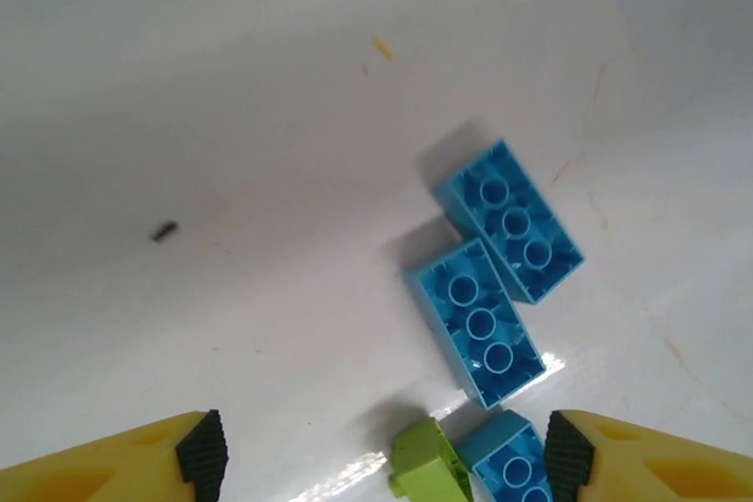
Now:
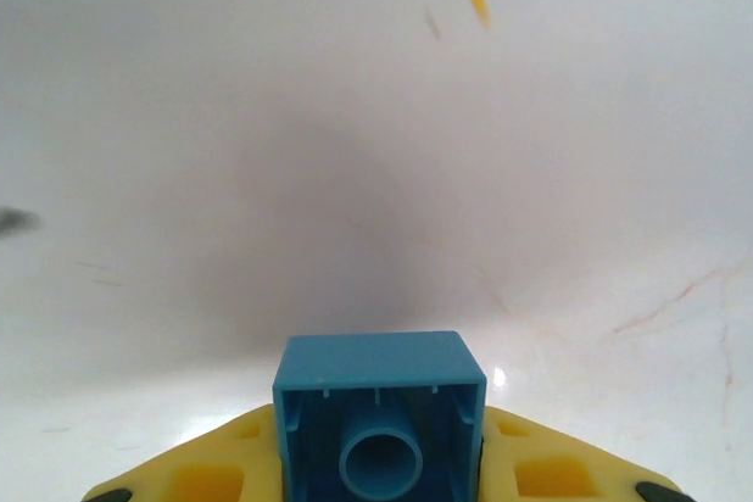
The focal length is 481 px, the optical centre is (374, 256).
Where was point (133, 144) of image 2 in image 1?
[232, 174]
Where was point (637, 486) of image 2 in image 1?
on the gripper
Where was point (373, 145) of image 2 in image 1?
[359, 144]
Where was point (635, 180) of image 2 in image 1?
[508, 127]
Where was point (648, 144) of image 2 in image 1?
[509, 106]
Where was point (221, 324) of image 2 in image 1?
[301, 264]
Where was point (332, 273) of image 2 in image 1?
[356, 220]
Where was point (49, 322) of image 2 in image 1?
[206, 285]
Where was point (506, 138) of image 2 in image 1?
[429, 122]
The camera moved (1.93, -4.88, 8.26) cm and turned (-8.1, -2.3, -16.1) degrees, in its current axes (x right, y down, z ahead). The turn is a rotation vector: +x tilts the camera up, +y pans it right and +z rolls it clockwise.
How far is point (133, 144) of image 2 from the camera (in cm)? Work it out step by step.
Same point in image 1: (232, 174)
Lens distortion: small
With the camera's turn undone = (232, 174) rotated by (8.1, 2.3, 16.1) degrees = (286, 69)
Parallax in x = 286 - 133 = 153 px
Pixels from centre = 286 - 374 = -88 px
Depth = (focal length * move right - pixels from centre * move ahead) / parallax = (481 * 1.93 - (-88) * 8.26) / 153 = (928.33 - (-726.88)) / 153 = 1655.21 / 153 = 10.8 cm
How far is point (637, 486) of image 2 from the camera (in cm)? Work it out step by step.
Same point in image 1: it moves with the camera, so can't triangulate
Depth by eye: about 6.2 cm
